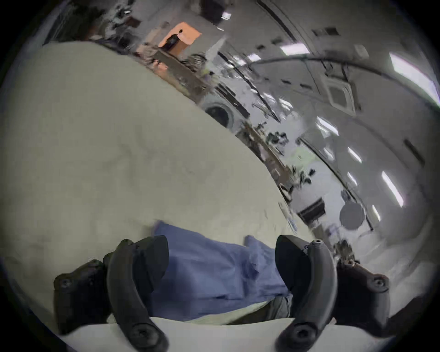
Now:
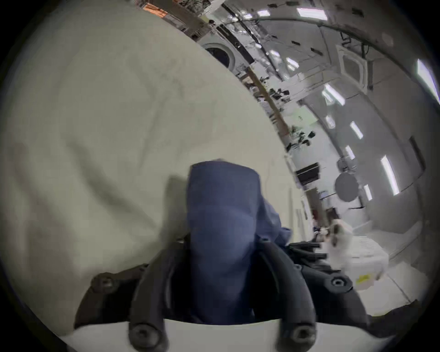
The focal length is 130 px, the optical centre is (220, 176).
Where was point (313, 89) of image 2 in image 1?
[308, 125]
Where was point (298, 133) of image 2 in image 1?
[299, 173]
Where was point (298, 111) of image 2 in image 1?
[296, 151]
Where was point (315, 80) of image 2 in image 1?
[309, 116]
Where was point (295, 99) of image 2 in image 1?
[292, 139]
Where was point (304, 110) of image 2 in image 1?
[303, 148]
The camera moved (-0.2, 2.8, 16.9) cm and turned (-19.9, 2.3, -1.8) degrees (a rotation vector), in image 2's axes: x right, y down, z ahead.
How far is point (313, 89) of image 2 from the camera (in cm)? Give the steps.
In image 1: (308, 125)
Lens distortion: too large to triangulate
Estimated depth ≈ 471.7 cm
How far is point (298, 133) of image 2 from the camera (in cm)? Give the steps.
In image 1: (299, 173)
Lens distortion: too large to triangulate
Estimated depth ≈ 377.3 cm
